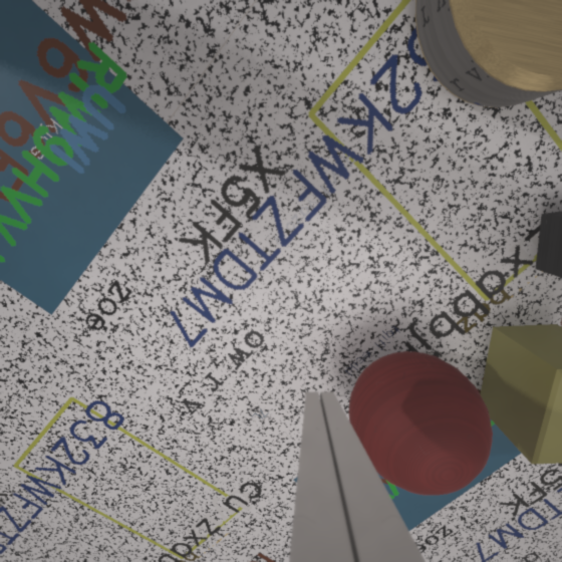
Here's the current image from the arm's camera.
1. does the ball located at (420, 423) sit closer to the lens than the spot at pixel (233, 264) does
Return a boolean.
True
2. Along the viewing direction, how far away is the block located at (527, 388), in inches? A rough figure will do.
I'd say 6 in.
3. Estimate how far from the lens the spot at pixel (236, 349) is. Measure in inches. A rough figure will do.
Its depth is about 7 in.
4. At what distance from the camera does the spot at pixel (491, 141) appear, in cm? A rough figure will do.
15 cm from the camera.
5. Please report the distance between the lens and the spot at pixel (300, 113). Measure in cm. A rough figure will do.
I'd estimate 15 cm.
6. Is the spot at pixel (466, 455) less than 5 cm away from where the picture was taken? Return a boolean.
False
